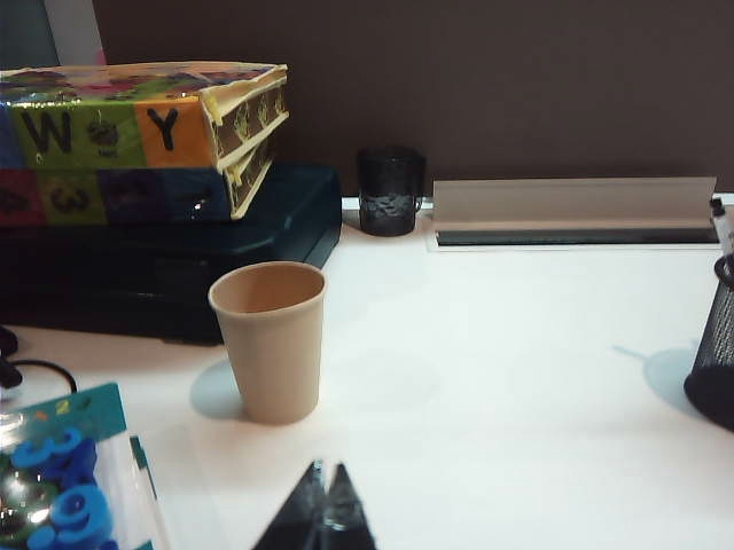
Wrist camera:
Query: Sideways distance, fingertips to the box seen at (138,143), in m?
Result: left: 0.18 m
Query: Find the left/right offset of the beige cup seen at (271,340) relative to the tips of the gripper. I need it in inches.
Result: left: 2 in
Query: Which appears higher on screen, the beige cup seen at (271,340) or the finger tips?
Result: the beige cup seen at (271,340)
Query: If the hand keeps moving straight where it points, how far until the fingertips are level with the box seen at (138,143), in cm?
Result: 34 cm
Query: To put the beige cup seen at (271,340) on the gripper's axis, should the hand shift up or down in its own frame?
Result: down
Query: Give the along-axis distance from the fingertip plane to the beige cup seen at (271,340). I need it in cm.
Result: 19 cm
